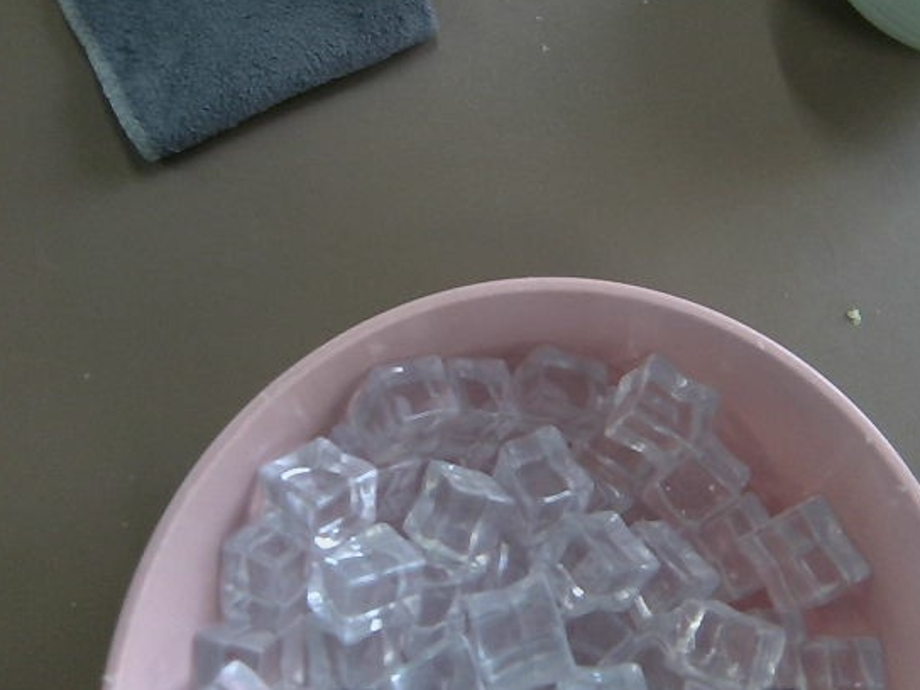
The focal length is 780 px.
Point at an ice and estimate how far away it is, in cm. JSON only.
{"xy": [802, 552], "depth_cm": 21.6}
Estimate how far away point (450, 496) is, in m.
0.224
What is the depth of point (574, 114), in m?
0.308
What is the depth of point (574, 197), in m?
0.301
